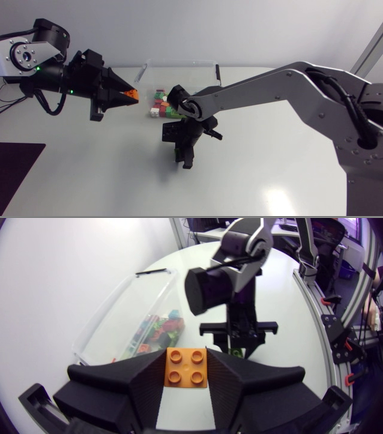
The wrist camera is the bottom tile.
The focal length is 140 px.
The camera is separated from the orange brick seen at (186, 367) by 4 inches.
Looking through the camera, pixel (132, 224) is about 29 inches away.
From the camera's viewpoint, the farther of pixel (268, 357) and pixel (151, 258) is pixel (151, 258).
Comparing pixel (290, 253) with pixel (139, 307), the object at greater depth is pixel (290, 253).
